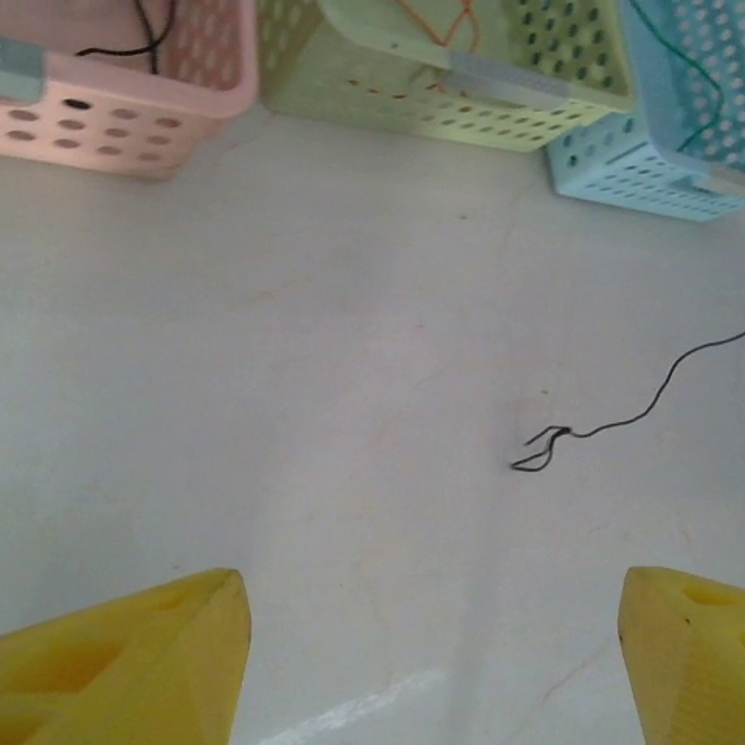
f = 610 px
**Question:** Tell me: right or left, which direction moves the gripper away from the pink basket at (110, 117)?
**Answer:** right

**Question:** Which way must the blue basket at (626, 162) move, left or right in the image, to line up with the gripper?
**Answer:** left

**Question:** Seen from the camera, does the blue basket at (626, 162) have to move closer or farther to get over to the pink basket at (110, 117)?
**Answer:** closer

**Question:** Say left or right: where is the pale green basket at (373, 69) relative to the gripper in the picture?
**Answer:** left

